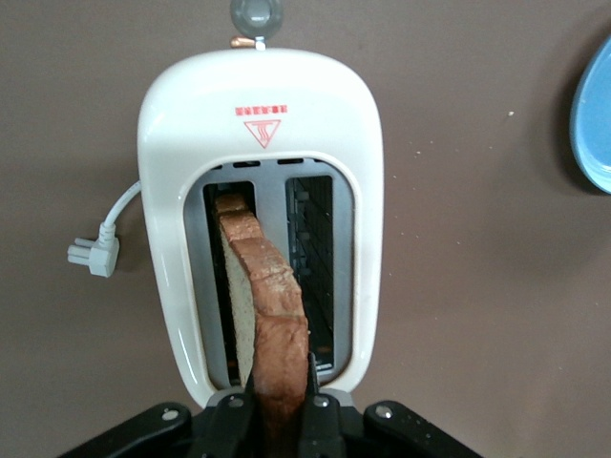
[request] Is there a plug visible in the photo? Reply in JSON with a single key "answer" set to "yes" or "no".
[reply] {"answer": "yes"}
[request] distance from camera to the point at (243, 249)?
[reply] 15.8 centimeters.
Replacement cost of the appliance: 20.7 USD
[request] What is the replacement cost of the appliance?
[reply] The replacement cost is 20.7 USD.
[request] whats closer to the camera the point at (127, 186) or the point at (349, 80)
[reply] The point at (349, 80).
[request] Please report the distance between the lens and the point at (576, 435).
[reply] 58.3 centimeters.
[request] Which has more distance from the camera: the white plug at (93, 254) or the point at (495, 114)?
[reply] The point at (495, 114).
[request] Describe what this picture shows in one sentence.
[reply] A black gripper holds a slice of bread at the slot of a white toaster on a brownish-grey surface, with part of a blue round dish at the right edge.
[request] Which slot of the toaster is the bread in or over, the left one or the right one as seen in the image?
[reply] The bread is at the left slot.
